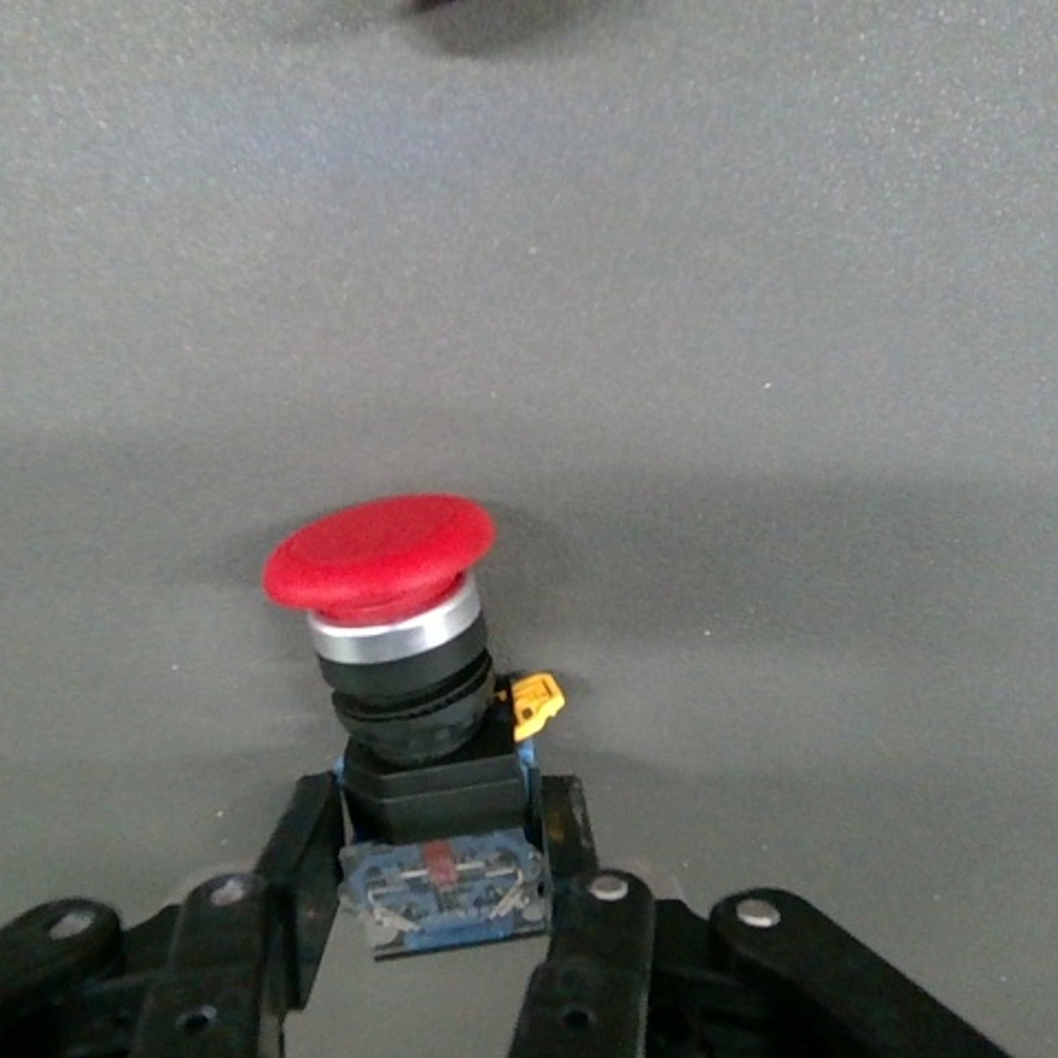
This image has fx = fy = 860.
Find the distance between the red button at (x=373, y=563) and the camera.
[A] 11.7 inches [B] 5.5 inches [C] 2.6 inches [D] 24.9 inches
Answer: [B]
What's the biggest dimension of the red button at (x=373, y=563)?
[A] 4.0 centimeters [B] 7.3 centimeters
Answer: [A]
